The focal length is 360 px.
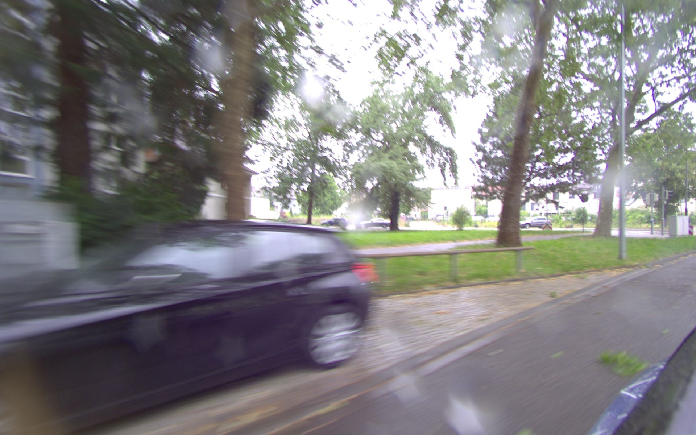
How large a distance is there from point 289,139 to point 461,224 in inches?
776

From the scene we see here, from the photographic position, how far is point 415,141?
1395 inches

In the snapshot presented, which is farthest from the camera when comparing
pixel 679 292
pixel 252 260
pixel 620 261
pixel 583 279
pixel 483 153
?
pixel 483 153

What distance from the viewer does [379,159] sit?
30111 millimetres

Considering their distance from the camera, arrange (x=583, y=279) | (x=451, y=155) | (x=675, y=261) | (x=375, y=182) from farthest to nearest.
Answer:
(x=451, y=155) → (x=375, y=182) → (x=675, y=261) → (x=583, y=279)

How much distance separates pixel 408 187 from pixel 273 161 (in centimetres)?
1626

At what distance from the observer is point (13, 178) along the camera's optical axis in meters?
16.3

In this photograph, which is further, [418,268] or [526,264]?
[526,264]

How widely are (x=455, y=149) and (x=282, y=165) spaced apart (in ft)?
62.6

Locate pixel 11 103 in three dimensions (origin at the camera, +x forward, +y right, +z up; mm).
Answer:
(12802, -11801, 3771)

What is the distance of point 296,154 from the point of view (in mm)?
37986

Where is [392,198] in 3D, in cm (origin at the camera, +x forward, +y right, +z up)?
(3552, 488, 143)

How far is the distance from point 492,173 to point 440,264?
2151cm

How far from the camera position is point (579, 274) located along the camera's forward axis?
868 centimetres

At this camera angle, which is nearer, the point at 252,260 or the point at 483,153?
the point at 252,260

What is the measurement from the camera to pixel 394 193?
35680mm

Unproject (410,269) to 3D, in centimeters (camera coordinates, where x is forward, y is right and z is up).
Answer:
(843, 157, -127)

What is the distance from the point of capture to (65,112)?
10761mm

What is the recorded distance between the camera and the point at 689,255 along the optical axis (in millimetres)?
12784

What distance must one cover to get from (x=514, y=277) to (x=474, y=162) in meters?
22.9

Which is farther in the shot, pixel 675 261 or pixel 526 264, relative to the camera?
pixel 675 261

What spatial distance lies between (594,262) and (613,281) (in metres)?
1.84

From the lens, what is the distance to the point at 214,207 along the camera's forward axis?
1438 inches
